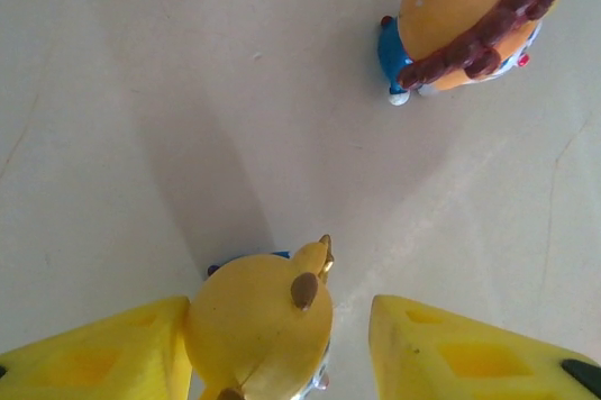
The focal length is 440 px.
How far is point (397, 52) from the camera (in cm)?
10.8
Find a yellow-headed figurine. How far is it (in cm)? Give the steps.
Location: (257, 336)
Opposite edges: (185, 329), (331, 329)
Size in pixels = 331 - 185 = 146 px
Actual size ~ 2.7 cm
Distance = focal length * actual size / size in pixels = 440 * 2.7 / 146 = 8.1 cm
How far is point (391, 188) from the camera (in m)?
0.121
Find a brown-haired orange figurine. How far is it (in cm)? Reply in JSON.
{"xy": [471, 14], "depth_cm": 8.1}
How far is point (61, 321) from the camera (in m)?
0.105
